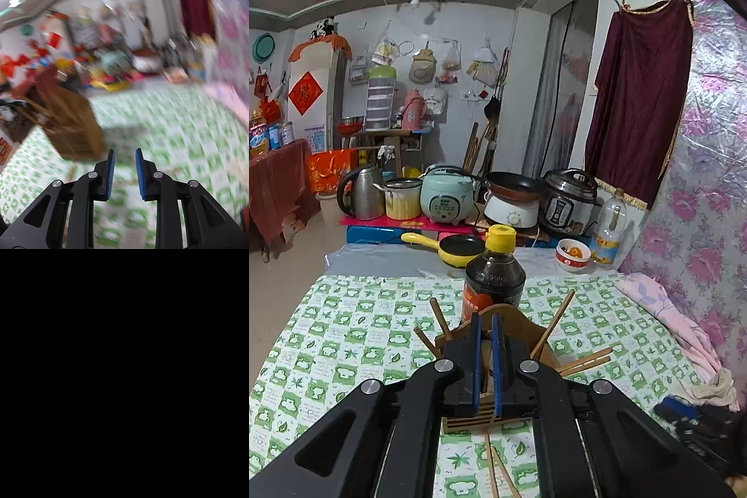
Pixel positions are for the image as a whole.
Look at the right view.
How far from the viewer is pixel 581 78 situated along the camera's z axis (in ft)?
5.908

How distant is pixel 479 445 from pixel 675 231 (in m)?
0.737

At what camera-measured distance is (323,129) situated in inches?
57.76

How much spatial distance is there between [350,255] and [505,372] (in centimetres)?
73.2

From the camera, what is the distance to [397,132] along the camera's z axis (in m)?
1.636

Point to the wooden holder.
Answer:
(504, 318)

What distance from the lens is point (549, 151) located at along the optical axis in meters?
2.078

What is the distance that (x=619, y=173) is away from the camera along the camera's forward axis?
0.852 meters

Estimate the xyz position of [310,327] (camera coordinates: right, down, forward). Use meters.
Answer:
(-0.389, 0.158, 0.354)

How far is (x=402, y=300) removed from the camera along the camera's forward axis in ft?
1.623

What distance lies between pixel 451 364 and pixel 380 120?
82.35 inches

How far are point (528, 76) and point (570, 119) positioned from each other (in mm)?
595

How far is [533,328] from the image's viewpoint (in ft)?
0.898

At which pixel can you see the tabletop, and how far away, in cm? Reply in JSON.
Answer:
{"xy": [351, 345], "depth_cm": 35.2}

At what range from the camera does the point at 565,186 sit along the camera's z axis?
2.982 ft

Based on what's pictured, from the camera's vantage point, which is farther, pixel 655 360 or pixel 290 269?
pixel 290 269

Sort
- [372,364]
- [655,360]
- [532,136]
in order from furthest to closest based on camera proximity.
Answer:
1. [532,136]
2. [655,360]
3. [372,364]

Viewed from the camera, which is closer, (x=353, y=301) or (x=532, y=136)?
(x=353, y=301)

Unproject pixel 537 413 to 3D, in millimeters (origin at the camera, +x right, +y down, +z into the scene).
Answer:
(13, 50, 59)
